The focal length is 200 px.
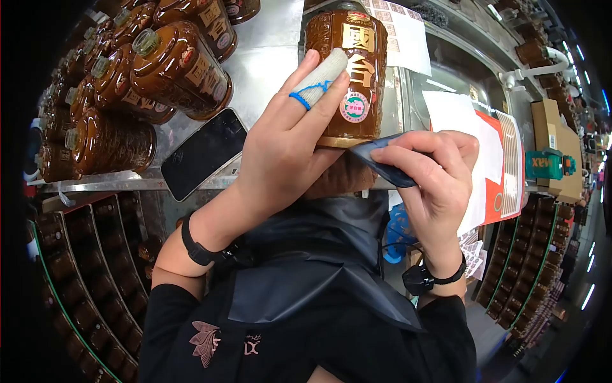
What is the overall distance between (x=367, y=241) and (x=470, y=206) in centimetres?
24.9

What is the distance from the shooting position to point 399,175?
14.5cm

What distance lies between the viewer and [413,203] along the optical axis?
0.16 meters

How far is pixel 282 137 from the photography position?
14.0cm

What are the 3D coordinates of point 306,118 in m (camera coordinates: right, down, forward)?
(-0.011, -0.057, 0.142)

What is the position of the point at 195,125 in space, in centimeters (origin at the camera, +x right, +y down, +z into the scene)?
(-19.9, -10.7, 24.8)

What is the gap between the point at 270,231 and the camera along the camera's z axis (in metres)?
0.32

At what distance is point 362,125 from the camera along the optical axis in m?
0.19

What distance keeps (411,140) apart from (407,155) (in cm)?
1.9

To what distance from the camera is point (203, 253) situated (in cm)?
20.8

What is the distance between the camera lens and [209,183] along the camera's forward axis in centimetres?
25.9

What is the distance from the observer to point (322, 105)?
14.5 centimetres

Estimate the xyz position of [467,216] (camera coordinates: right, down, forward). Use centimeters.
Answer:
(32.0, 5.0, 34.2)

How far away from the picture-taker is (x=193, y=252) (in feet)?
0.68
